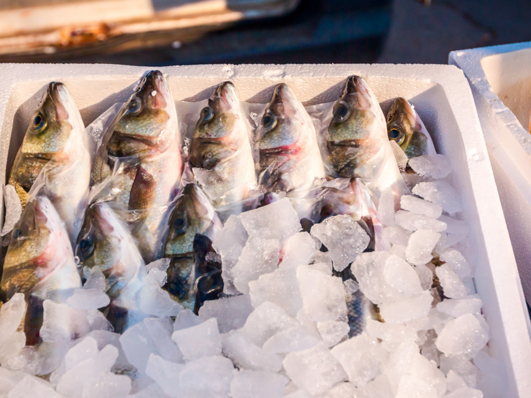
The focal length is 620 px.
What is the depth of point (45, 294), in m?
0.464
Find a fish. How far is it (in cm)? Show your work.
Location: (143, 159)
Opposite edges: (143, 258), (149, 71)
Size in the image = sqrt((149 - 143)^2 + (258 - 71)^2) = 187 px
True size: about 15.7 cm
Distance = focal length * true size / size in the image = 620 * 15.7 / 187 = 52.1 cm
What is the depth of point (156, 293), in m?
0.454
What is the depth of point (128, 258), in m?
0.476
